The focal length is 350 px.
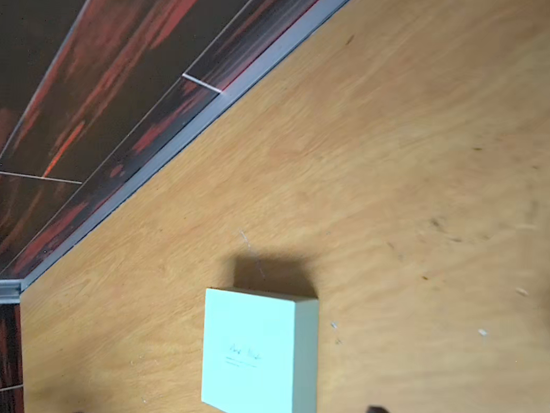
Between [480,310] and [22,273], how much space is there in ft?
2.646

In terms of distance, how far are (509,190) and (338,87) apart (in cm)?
13.6

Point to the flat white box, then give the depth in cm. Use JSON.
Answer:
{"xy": [259, 363], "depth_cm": 26.3}

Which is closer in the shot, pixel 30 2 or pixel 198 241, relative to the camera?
pixel 30 2

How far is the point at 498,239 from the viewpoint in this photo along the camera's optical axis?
229 millimetres

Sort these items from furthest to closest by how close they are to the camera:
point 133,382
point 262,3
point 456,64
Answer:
point 133,382
point 262,3
point 456,64

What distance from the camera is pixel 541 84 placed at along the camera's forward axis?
23.0cm

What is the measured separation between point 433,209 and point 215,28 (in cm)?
22.6

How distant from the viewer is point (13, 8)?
0.231m

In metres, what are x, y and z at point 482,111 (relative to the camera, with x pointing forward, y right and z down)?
(0.244, 0.122, -0.053)

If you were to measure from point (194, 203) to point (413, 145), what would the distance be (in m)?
0.219

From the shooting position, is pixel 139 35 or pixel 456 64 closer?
pixel 456 64

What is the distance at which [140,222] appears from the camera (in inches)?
17.24

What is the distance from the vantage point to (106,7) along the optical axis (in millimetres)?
260

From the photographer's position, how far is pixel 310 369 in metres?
0.267

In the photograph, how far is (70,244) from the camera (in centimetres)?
55.3

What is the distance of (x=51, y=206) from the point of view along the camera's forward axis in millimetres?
484

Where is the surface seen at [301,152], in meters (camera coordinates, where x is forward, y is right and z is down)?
(0.313, 0.019, -0.042)
